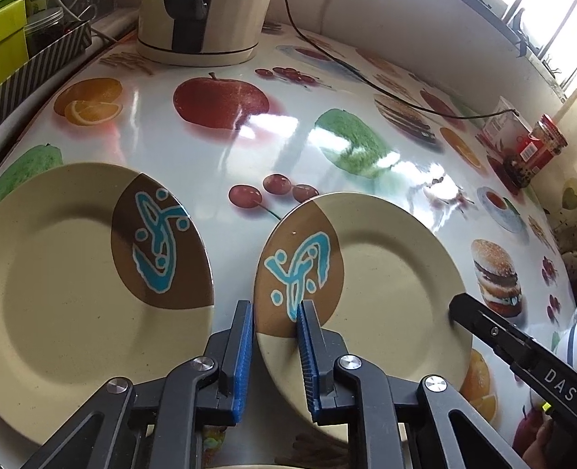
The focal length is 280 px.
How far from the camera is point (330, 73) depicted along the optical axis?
310 mm

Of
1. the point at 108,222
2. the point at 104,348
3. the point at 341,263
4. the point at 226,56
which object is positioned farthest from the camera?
the point at 226,56

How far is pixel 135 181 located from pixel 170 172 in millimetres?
35

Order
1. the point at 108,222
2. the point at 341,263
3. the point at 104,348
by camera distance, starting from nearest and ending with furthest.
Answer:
the point at 104,348 < the point at 108,222 < the point at 341,263

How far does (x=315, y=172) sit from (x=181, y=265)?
12.2cm

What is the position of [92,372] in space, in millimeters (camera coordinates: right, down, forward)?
(-86, 61, 91)

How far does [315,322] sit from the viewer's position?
0.10 meters

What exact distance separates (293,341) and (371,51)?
1.699 ft

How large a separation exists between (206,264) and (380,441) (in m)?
0.10

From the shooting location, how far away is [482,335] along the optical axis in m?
0.13

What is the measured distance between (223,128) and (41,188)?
13.5 cm

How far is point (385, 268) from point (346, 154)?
10.9cm

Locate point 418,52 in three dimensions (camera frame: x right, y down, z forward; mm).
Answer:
(253, -345, 412)

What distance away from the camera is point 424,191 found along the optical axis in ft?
0.78

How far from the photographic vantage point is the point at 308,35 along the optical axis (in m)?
0.38

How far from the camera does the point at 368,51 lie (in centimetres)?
42.7

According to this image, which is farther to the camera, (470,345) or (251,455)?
(470,345)

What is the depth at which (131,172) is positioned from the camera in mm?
131

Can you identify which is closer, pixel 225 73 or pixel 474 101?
pixel 225 73

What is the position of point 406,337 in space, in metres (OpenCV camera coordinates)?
(0.068, 0.059, 0.145)

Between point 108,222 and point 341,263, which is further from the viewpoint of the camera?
point 341,263

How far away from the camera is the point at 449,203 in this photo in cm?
24.5

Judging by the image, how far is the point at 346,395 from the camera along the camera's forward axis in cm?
6.8
